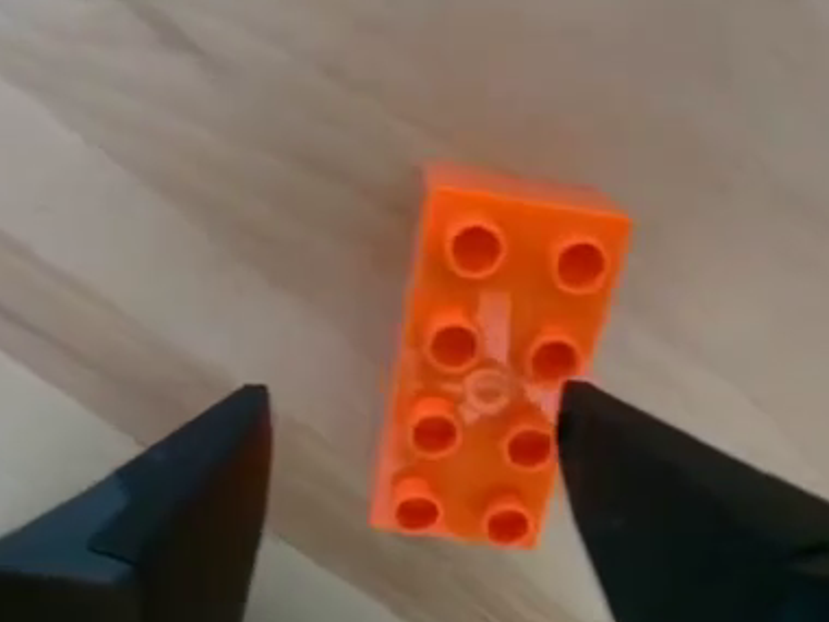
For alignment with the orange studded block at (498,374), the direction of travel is right.
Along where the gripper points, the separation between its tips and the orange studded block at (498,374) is 16 mm.
